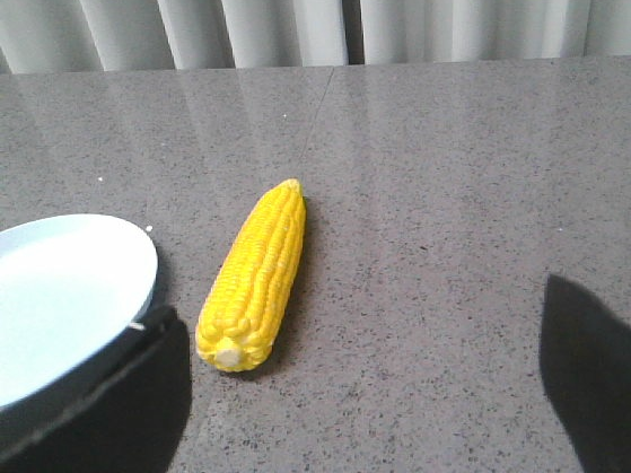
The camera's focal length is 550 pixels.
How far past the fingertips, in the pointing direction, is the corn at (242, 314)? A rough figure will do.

0.18 m

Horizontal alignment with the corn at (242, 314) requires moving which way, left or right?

Left

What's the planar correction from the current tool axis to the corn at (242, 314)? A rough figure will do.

Left: 0.07 m, down: 0.11 m

